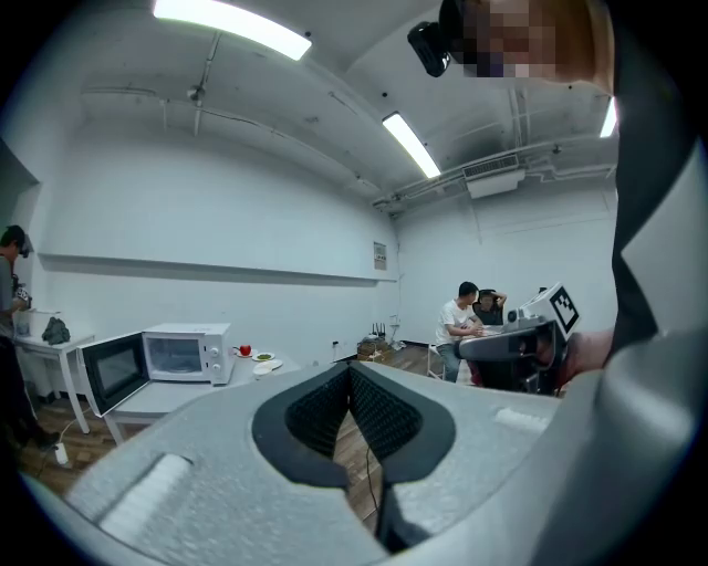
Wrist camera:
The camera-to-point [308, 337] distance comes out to 2.3 m.
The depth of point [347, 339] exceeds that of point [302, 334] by 0.6 m.
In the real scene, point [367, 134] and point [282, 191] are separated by 1.5 m, point to point.
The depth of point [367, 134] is 1.9 m.
